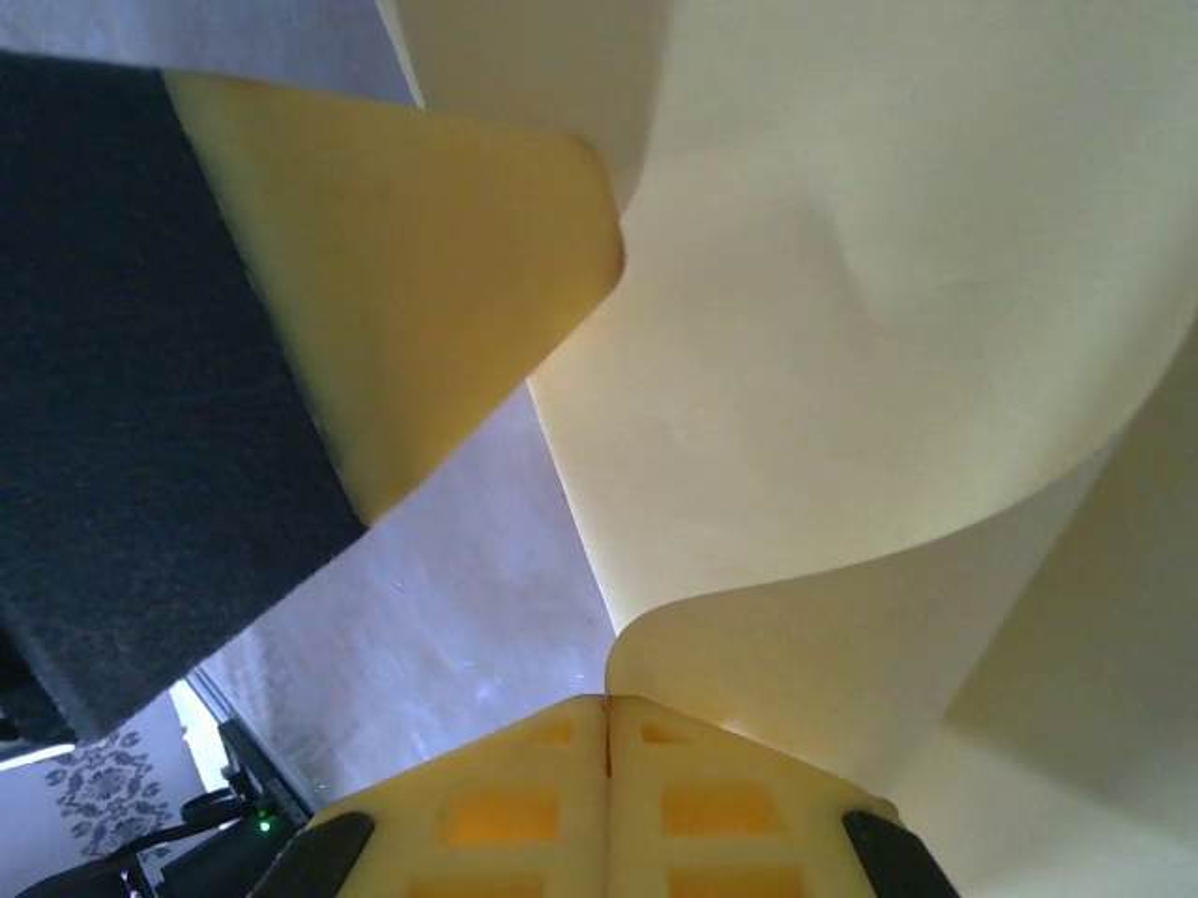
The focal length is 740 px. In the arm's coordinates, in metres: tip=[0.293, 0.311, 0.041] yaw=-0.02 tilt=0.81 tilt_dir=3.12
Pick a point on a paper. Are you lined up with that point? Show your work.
Paper: pixel (908, 289)
Going straight down, the gripper lands at: (745, 630)
Error right in the picture ≈ 0.016 m
Error up in the picture ≈ 0.054 m
Picture right, in the arm's axes = (cos(yaw), sin(yaw)) = (cos(-0.02), sin(-0.02)) = (1.000, -0.020)
Picture up, in the arm's axes = (-sin(yaw), cos(yaw)) = (0.020, 1.000)
Move = error right * picture right + error up * picture up = 0.016 * (1.000, -0.020) + 0.054 * (0.020, 1.000) = (0.017, 0.054) m
Target = tip + move = (0.293, 0.311) + (0.017, 0.054) = (0.310, 0.365) m
Length of the move = sqrt(0.017^2 + 0.054^2) = 0.057 m
Lined up (within 0.02 m)? 0.057 >= 0.02, so no
